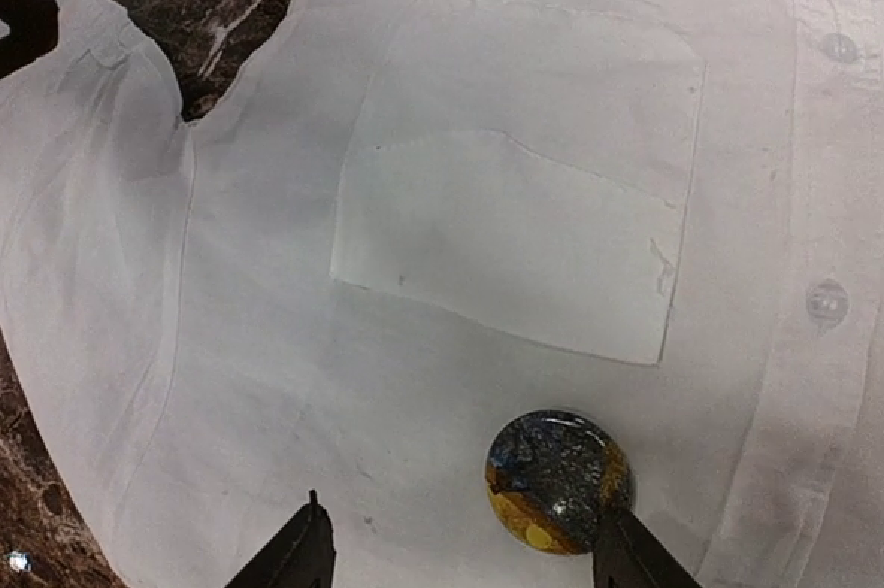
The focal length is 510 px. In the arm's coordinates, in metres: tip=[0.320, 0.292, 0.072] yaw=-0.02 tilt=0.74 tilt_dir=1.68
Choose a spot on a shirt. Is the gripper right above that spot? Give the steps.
Shirt: at (615, 167)
Where the gripper would land: (487, 499)
Gap right in the image ≈ 0.040 m
Gap up in the image ≈ 0.092 m
Image right, in the arm's axes = (cos(yaw), sin(yaw)) = (cos(-0.02), sin(-0.02)) = (1.000, -0.020)
Image up, in the arm's axes = (-sin(yaw), cos(yaw)) = (0.020, 1.000)
Move = gap right · image right + gap up · image up = 0.040 · (1.000, -0.020) + 0.092 · (0.020, 1.000) = (0.042, 0.091) m
Target = tip + move = (0.320, 0.292) + (0.042, 0.091) = (0.362, 0.383) m
Distance to move = √(0.042² + 0.091²) = 0.100 m
Lined up (within 0.02 m)? 0.100 ≥ 0.02, so no
